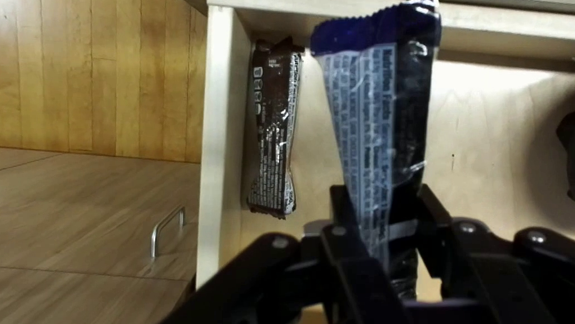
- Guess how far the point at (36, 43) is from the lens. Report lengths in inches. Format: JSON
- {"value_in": 41.1}
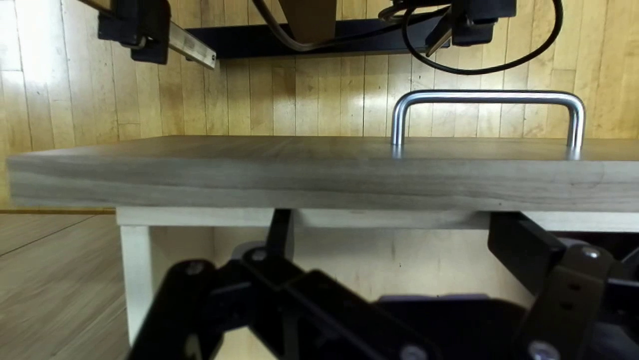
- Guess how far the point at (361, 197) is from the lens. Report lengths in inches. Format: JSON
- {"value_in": 5.5}
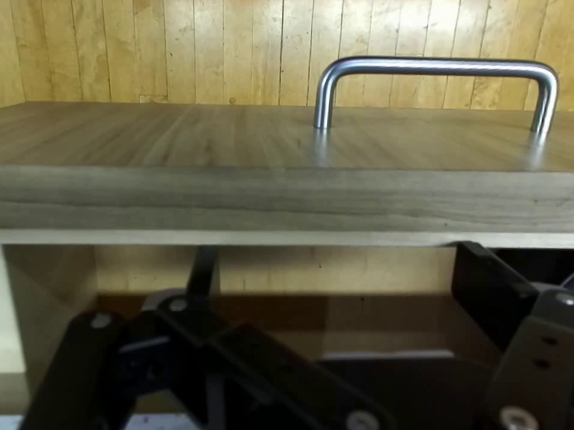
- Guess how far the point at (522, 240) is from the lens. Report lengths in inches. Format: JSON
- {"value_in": 5.1}
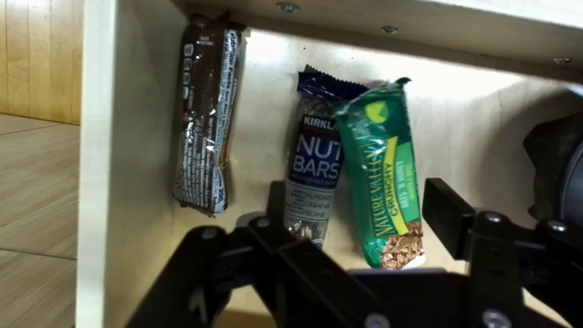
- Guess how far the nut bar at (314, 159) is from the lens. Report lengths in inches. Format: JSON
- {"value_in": 8.4}
